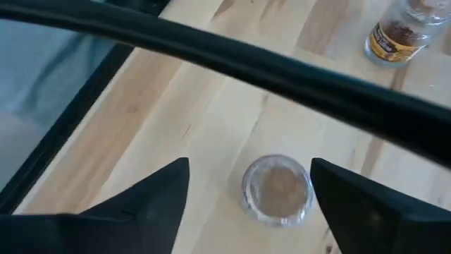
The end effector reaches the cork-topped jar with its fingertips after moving 2.7 cm to the right, 5.1 cm down and 5.4 cm forward.
